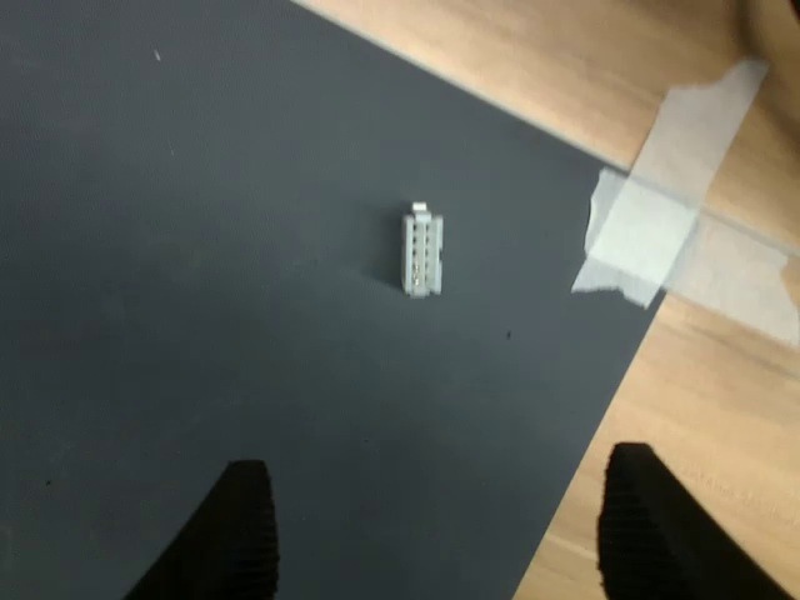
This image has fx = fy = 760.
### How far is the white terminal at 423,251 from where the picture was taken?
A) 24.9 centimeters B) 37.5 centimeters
A)

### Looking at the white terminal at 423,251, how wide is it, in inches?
0.5 inches

